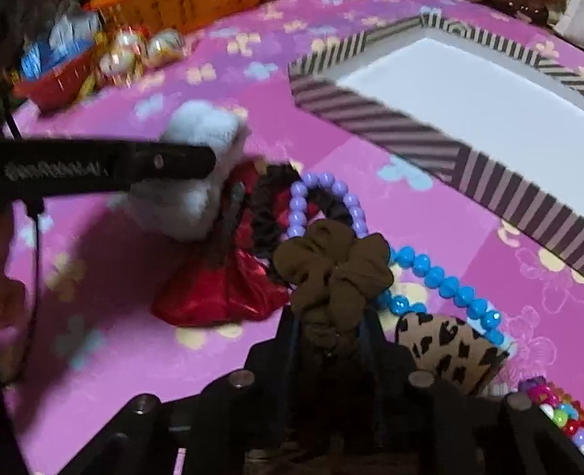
Input: In this image, which is closer: the black scrunchie at (x=271, y=200) or the brown scrunchie at (x=335, y=269)?
Output: the brown scrunchie
Input: Checking: how far is the red pouch at (x=217, y=289) from my camera right now in mm? Say it as you would aloud.
Output: one hundred forty-seven millimetres
Input: Based on this photo, what's the distance between the black scrunchie at (x=271, y=200) and the brown scrunchie at (x=335, y=269) in mm? Say it as you would aloud.
Output: sixty-nine millimetres
Input: The spot at (x=77, y=248) vs the spot at (x=76, y=168): is the first one nearer the camera? True or false?
Output: false
